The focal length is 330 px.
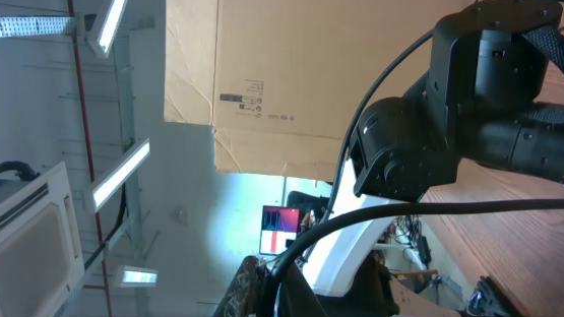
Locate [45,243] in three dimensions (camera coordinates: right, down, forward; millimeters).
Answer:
(-1423, 510, 1952)

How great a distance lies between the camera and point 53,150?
10.492 ft

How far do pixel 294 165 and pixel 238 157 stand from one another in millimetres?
182

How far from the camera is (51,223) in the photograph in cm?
200.2

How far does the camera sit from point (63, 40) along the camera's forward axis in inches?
119.07

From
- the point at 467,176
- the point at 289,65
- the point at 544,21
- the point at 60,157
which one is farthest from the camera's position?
the point at 60,157

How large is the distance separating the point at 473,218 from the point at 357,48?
54.0 cm

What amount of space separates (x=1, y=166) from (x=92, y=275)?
6.722 ft

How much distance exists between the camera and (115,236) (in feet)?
11.440

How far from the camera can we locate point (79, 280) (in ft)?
7.442

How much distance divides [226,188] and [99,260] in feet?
4.824

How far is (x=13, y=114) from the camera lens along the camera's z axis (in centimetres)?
272.0

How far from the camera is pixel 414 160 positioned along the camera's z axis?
0.259 metres

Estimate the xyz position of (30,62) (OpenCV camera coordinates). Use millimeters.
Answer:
(-2249, -861, 2883)

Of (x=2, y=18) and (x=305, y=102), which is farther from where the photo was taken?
(x=2, y=18)

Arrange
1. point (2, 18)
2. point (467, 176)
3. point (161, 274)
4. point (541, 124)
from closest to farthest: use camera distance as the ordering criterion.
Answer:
point (541, 124) → point (467, 176) → point (2, 18) → point (161, 274)

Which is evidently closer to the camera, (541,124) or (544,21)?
(544,21)

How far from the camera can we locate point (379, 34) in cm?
93.2

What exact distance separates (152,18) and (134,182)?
1.764 m

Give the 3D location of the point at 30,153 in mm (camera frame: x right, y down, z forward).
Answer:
(-2259, -42, 2909)

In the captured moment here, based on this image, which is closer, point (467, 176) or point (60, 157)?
point (467, 176)

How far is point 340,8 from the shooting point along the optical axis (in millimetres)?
909

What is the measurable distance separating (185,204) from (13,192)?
2.017 metres
